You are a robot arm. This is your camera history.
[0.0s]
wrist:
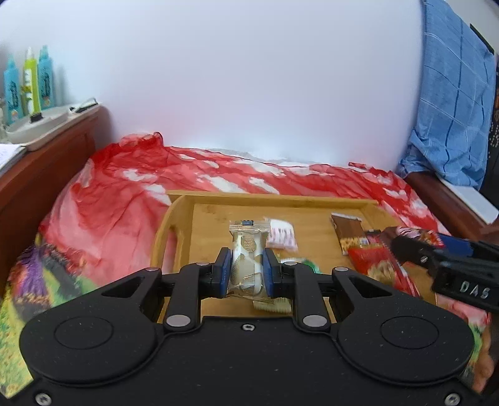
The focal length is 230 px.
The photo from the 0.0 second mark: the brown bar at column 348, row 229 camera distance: 13 inches
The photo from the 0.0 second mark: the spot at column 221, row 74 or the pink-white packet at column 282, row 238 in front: the pink-white packet at column 282, row 238
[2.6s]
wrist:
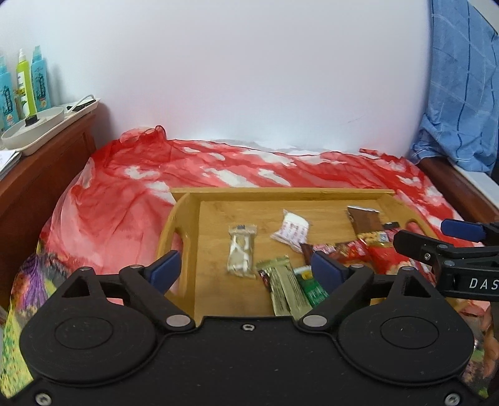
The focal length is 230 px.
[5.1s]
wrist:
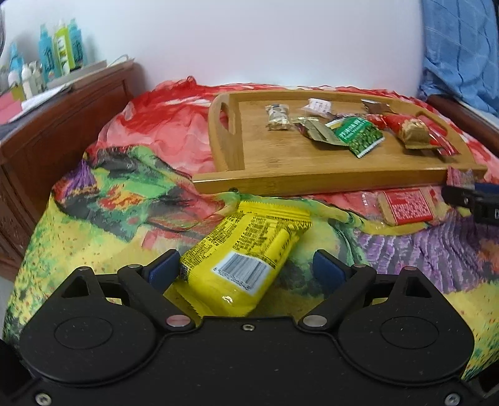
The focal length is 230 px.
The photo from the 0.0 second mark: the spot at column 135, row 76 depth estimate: 20 inches
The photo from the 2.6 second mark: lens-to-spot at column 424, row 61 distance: 18 inches
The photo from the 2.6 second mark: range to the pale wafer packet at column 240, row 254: 10 inches
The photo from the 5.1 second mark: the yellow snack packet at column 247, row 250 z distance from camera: 5 inches
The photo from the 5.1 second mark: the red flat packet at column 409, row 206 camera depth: 7 inches
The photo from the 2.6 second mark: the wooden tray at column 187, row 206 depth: 12 inches
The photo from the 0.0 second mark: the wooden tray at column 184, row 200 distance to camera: 13 inches
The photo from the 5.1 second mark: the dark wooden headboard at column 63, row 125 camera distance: 11 inches
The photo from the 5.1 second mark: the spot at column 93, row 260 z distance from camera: 6 inches
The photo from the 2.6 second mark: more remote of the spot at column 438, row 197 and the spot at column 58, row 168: the spot at column 438, row 197
